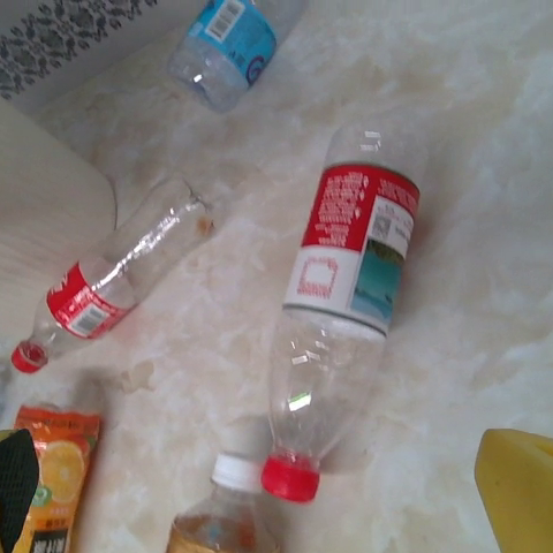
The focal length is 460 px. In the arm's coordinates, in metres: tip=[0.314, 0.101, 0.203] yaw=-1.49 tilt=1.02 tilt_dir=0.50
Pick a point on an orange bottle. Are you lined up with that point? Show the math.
Orange bottle: pixel (59, 462)
Spot straight below the gripper: (453, 474)
Offset right in the image ~ -0.273 m
Offset up in the image ~ 0.014 m
Image right, in the arm's axes = (cos(yaw), sin(yaw)) = (cos(-1.49), sin(-1.49)) = (0.081, -0.997)
Image up, in the arm's axes = (-sin(yaw), cos(yaw)) = (0.997, 0.081)
Move = offset right * image right + offset up * image up = -0.273 * (0.081, -0.997) + 0.014 * (0.997, 0.081) = (-0.008, 0.273) m
Goal = tip + move = (0.314, 0.101) + (-0.008, 0.273) = (0.306, 0.374) m
Length of the move = sqrt((-0.008)**2 + 0.273**2) = 0.273 m
Lined up (within 0.02 m)? 0.273 >= 0.02, so no
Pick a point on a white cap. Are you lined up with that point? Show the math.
White cap: pixel (237, 472)
Spot straight below the gripper: (453, 474)
Offset right in the image ~ -0.108 m
Offset up in the image ~ 0.003 m
Image right, in the arm's axes = (cos(yaw), sin(yaw)) = (cos(-1.49), sin(-1.49)) = (0.081, -0.997)
Image up, in the arm's axes = (-sin(yaw), cos(yaw)) = (0.997, 0.081)
Move = offset right * image right + offset up * image up = -0.108 * (0.081, -0.997) + 0.003 * (0.997, 0.081) = (-0.006, 0.108) m
Goal = tip + move = (0.314, 0.101) + (-0.006, 0.108) = (0.308, 0.209) m
Length of the move = sqrt((-0.006)**2 + 0.108**2) = 0.108 m
Lined up (within 0.02 m)? 0.108 >= 0.02, so no
